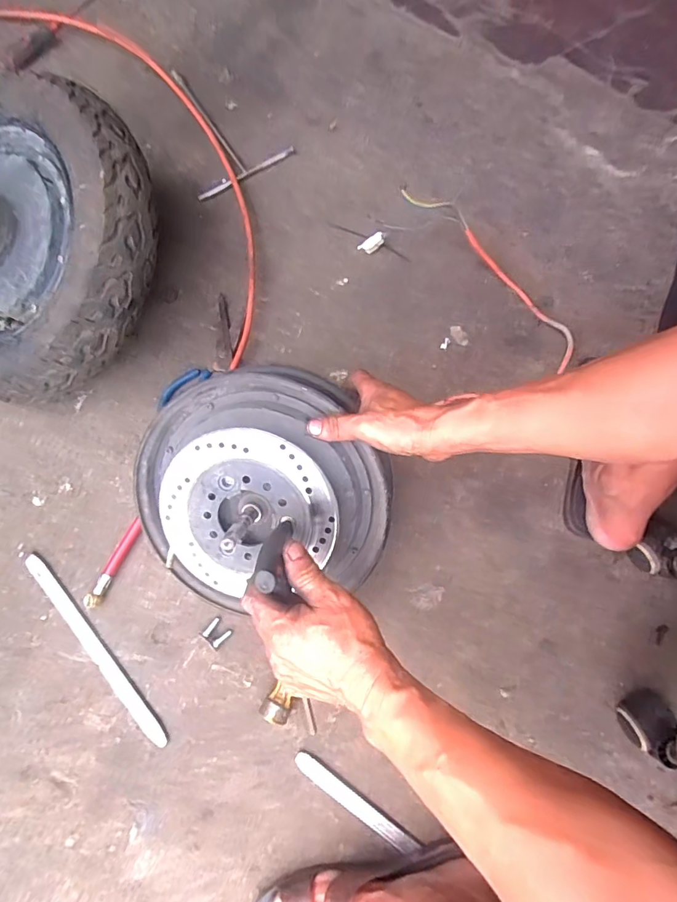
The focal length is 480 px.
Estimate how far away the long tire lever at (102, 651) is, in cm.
57.5
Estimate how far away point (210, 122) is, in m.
0.798
